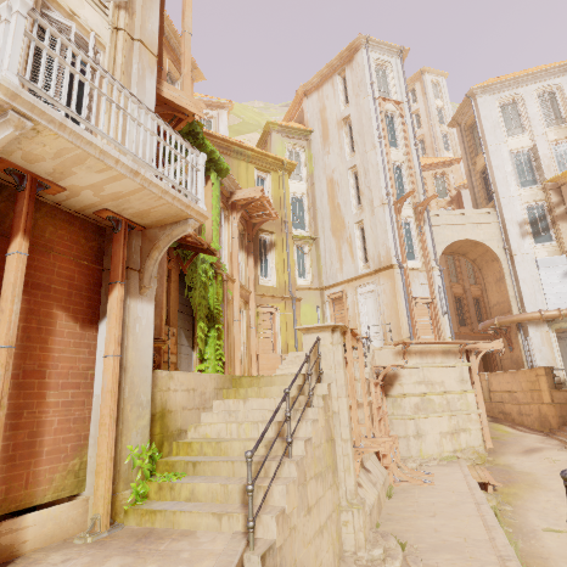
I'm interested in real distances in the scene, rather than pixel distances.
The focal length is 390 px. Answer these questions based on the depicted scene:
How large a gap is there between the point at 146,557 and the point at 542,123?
3096 centimetres

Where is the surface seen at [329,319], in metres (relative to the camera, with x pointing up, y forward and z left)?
(-2.28, 24.95, -2.90)

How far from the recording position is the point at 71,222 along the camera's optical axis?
5782 millimetres

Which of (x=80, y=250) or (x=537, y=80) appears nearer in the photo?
(x=80, y=250)

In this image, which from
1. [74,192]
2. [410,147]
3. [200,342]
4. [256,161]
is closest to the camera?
[74,192]

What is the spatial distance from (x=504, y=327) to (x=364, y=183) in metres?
12.4

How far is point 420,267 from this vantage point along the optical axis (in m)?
23.0

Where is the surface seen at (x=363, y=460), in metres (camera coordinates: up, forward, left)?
(-5.11, 11.31, -2.29)

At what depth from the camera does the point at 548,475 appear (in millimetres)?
14651

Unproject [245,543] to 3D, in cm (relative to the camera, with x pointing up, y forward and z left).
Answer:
(-289, 436, 43)

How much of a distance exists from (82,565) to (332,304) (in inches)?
857

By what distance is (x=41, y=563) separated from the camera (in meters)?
4.10

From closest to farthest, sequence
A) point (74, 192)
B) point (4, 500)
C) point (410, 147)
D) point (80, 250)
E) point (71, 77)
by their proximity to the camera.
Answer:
point (4, 500), point (74, 192), point (80, 250), point (71, 77), point (410, 147)

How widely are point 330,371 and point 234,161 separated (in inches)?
639

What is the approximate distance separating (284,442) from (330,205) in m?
22.0

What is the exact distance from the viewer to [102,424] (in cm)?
526

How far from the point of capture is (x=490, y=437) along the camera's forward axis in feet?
65.5

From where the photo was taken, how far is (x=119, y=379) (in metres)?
5.70

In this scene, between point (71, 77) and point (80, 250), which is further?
point (71, 77)

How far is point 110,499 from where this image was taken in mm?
5051

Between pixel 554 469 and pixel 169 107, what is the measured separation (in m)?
18.3

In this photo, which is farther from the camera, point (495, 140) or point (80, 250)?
point (495, 140)

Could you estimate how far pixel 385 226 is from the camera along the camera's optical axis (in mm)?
22617
